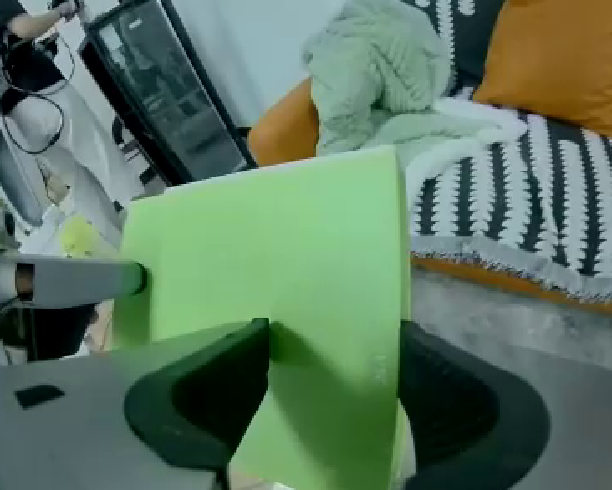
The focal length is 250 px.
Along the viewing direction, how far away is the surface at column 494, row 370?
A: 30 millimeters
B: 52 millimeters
B
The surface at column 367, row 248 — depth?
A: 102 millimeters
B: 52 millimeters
A
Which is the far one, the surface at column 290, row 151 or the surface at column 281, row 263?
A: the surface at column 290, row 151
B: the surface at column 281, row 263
A
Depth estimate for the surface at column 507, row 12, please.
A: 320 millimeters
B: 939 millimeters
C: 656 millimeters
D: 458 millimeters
A
